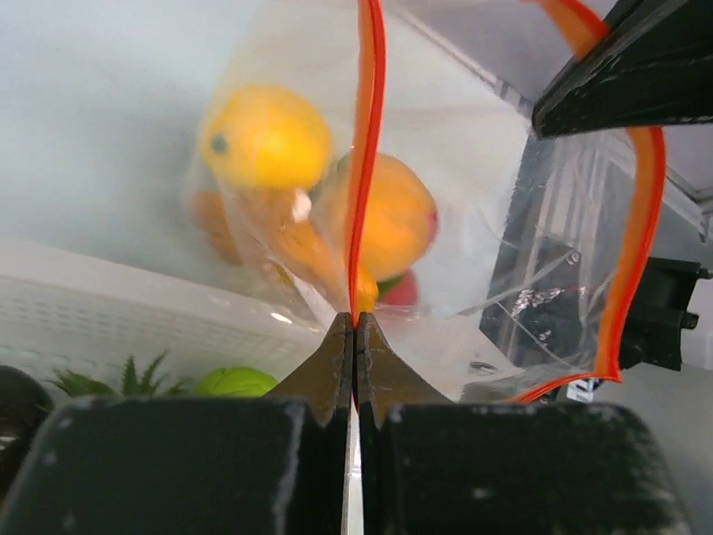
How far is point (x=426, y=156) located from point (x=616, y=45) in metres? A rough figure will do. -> approx. 0.32 m
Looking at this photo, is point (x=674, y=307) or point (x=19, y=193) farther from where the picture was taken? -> point (x=674, y=307)
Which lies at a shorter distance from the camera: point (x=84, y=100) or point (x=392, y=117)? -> point (x=84, y=100)
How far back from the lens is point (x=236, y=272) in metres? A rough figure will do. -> approx. 0.35 m
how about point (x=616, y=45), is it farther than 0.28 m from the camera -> no
